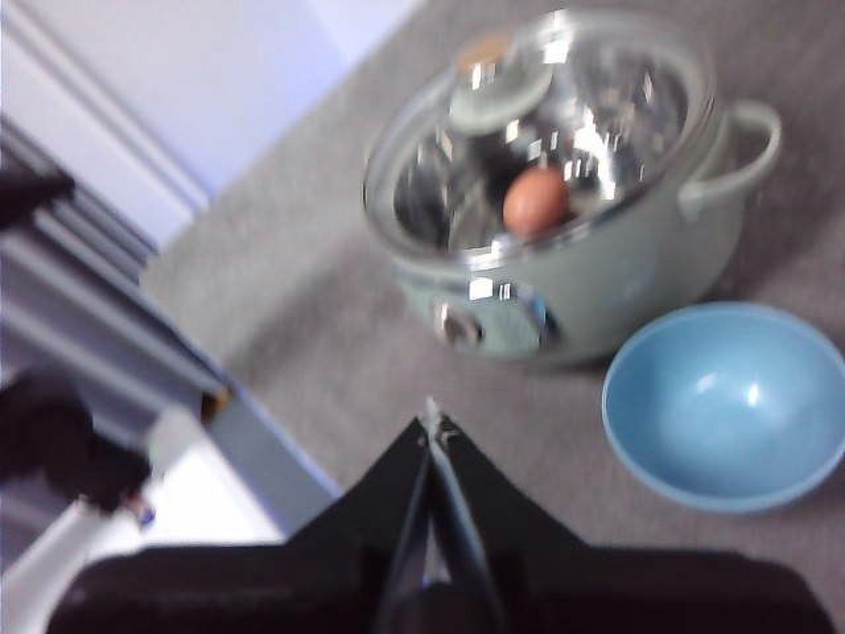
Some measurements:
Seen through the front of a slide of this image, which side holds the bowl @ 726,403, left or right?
Right
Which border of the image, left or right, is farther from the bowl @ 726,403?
Left
